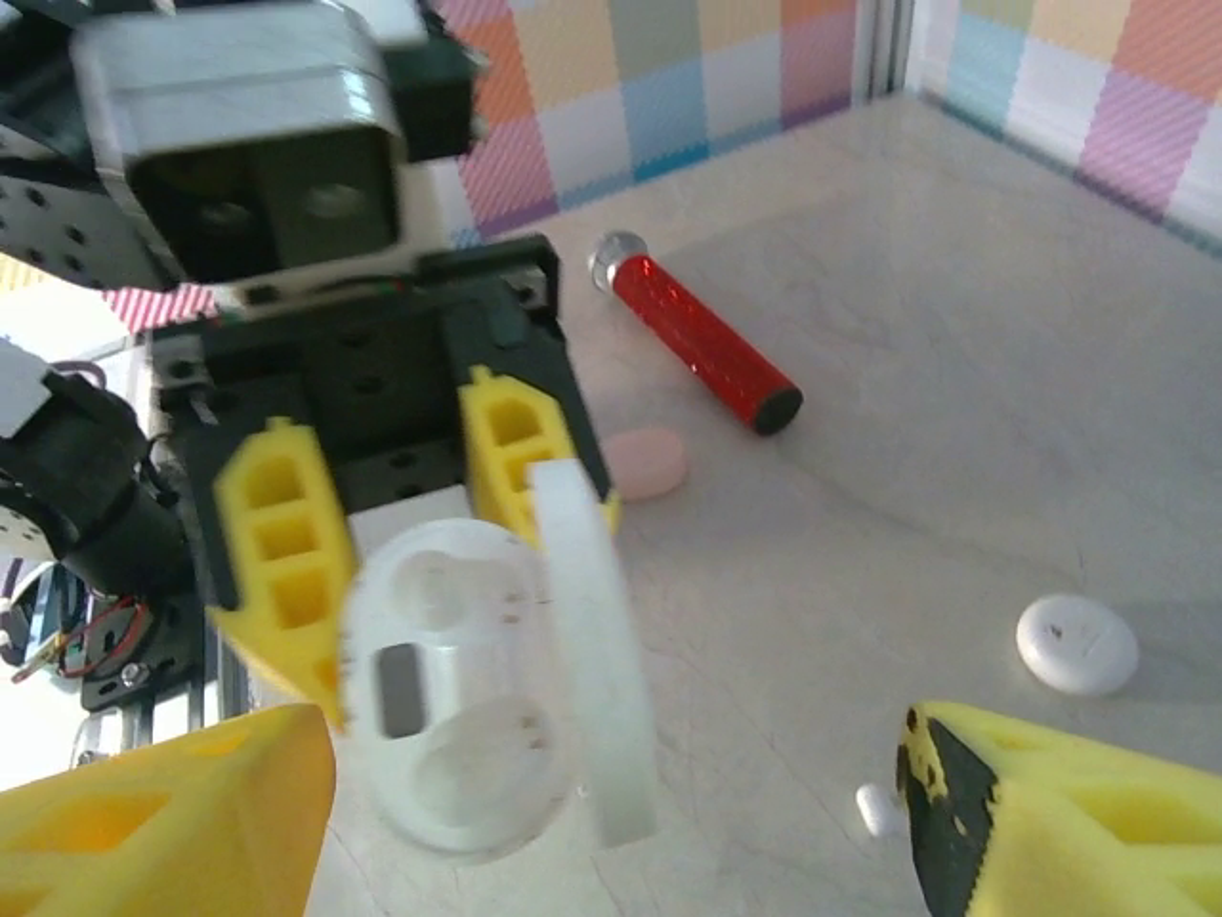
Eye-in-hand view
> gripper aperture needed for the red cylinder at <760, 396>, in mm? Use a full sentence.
The span of the red cylinder at <760, 396> from edge to edge is 38 millimetres.
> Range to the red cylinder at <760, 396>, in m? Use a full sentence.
The range from the camera to the red cylinder at <760, 396> is 0.464 metres.
